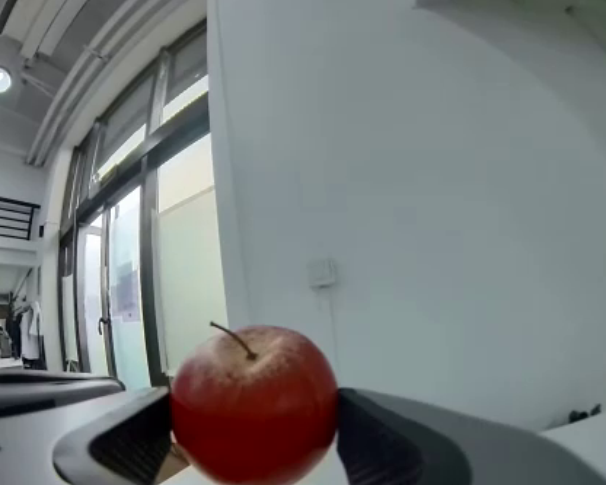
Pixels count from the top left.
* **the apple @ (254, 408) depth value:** 2.0 inches.
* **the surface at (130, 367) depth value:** 50.7 inches.
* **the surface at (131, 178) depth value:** 65.2 inches.
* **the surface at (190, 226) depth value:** 52.9 inches.
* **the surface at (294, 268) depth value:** 27.9 inches.
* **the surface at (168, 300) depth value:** 50.7 inches.
